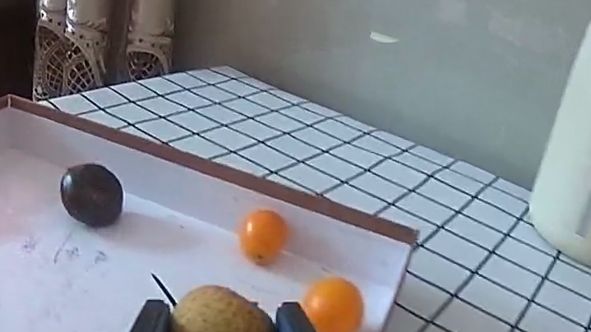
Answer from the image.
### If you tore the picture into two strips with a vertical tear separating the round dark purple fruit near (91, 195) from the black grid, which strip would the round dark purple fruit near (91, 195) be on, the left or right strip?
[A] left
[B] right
A

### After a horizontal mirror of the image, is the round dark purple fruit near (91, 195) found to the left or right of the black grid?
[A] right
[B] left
A

